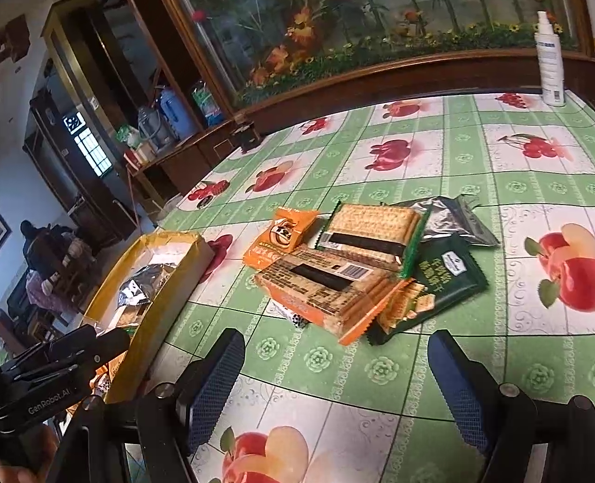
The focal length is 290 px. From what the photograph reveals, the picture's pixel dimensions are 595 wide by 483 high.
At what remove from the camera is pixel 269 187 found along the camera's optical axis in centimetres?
45.2

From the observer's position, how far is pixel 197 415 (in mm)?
71

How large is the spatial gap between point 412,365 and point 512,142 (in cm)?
31.0

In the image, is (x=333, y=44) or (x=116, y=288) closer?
(x=116, y=288)

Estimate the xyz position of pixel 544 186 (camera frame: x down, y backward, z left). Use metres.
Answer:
(-0.061, -0.204, -0.243)

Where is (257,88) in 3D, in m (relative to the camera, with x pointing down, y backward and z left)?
(-0.800, -1.339, 0.229)

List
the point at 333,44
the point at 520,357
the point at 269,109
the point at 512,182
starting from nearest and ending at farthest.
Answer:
the point at 520,357
the point at 512,182
the point at 333,44
the point at 269,109

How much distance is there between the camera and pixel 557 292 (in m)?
0.136

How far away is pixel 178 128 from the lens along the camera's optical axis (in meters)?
1.602

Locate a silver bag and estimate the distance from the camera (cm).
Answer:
(453, 220), 20.1 cm

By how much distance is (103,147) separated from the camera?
6.447 ft

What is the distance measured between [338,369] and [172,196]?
2.299 m

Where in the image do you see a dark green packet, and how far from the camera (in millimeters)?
(448, 280), 171 millimeters

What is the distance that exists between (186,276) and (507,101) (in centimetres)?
57.9

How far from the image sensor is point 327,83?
1129 mm

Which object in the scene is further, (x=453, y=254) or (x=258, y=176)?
(x=258, y=176)

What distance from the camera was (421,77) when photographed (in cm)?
94.6

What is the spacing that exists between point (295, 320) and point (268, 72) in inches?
54.38

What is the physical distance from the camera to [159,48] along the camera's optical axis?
1.242 m
